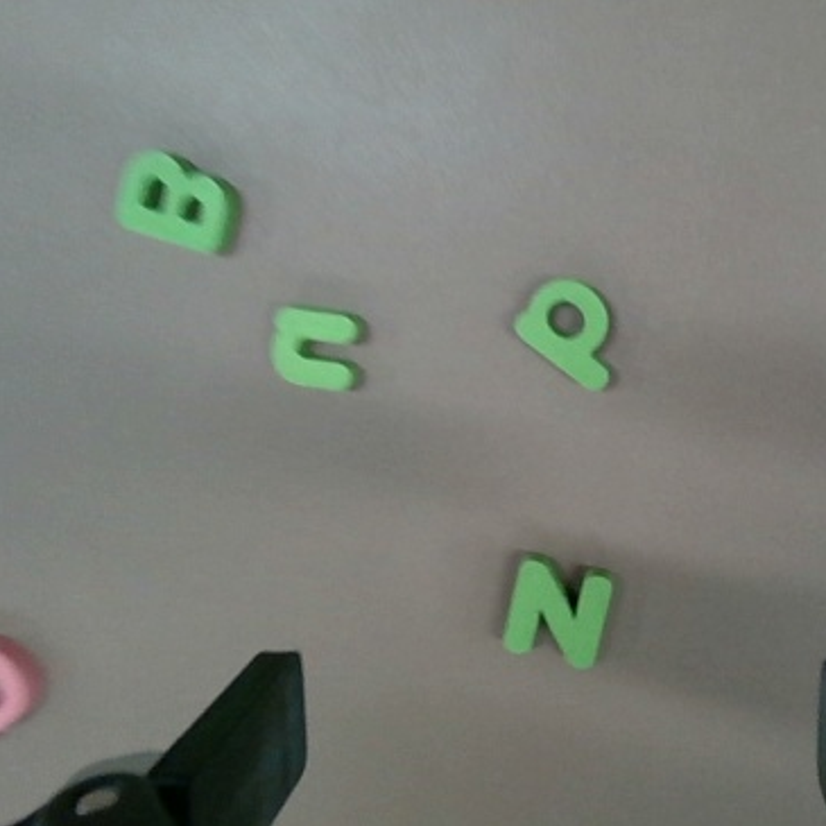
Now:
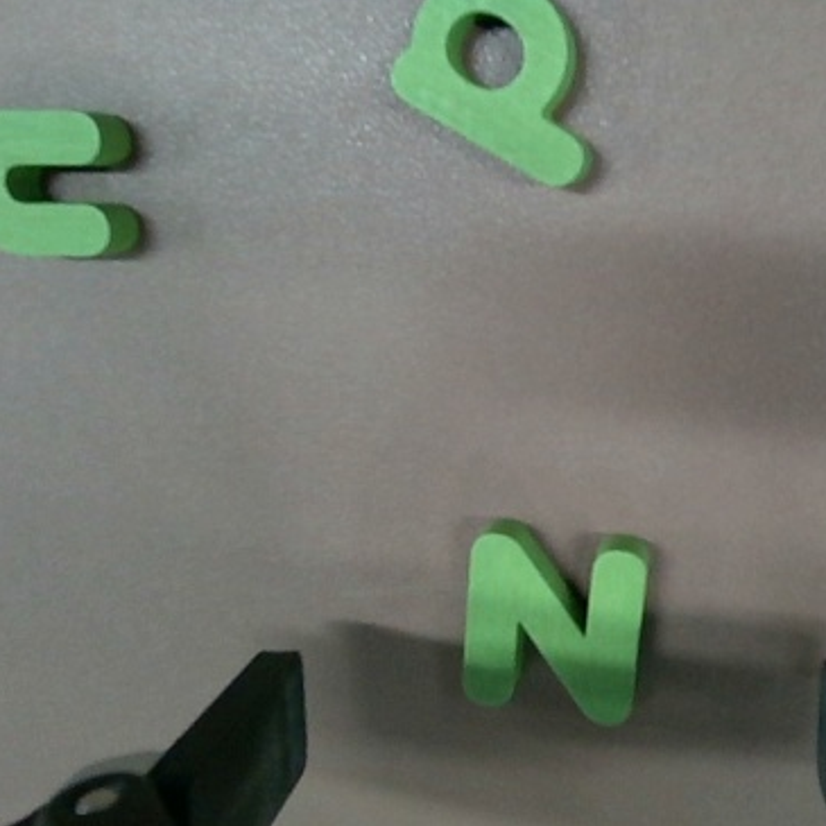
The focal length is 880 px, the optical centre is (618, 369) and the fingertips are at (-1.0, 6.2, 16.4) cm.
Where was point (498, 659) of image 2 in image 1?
[526, 628]
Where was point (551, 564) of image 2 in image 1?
[561, 579]
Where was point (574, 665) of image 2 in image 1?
[567, 635]
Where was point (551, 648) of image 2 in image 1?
[555, 625]
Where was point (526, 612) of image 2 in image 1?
[544, 604]
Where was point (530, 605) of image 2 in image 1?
[547, 601]
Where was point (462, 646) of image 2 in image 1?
[506, 618]
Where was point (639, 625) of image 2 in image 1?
[604, 617]
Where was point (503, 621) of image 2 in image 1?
[531, 608]
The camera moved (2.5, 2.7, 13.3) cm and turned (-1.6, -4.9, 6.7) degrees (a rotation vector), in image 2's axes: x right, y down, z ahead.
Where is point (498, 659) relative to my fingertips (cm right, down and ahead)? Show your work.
Match in image 1: (526, 628)
Lens distortion: small
Without the rotation = (526, 628) rotated by (1.6, 4.9, -6.7) degrees = (631, 605)
Parallax in x = 631 - 498 = 133 px
Pixels from centre = 631 - 618 = 13 px
Depth = (focal length * move right - pixels from centre * move ahead) / parallax = (880 * 2.5 - 13 * 13.3) / 133 = (2200 - 172.9) / 133 = 2027.1 / 133 = 15.2 cm
Right of the camera = (x - centre x) * depth / focal length = (498 - 618) * 15.2 / 880 = -2.1 cm
Down from the camera = (y - centre y) * depth / focal length = (659 - 369) * 15.2 / 880 = 5.0 cm
Offset = (right, down, depth) - fingertips = (-2.1, 5.0, 15.2) - (-1.0, 6.2, 16.4) = (-1.1, -1.2, -1.2) cm
Between the fingers? maybe
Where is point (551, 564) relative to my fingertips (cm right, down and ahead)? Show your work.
Match in image 1: (561, 579)
Lens distortion: small
Without the rotation = (561, 579) rotated by (1.6, 4.9, -6.7) degrees = (660, 554)
Parallax in x = 660 - 551 = 109 px
Pixels from centre = 660 - 618 = 42 px
Depth = (focal length * move right - pixels from centre * move ahead) / parallax = (880 * 2.5 - 42 * 13.3) / 109 = (2200 - 558.6) / 109 = 1641.4 / 109 = 15.1 cm
Right of the camera = (x - centre x) * depth / focal length = (551 - 618) * 15.1 / 880 = -1.1 cm
Down from the camera = (y - centre y) * depth / focal length = (564 - 369) * 15.1 / 880 = 3.3 cm
Offset = (right, down, depth) - fingertips = (-1.1, 3.3, 15.1) - (-1.0, 6.2, 16.4) = (-0.1, -2.9, -1.3) cm
Between the fingers? no
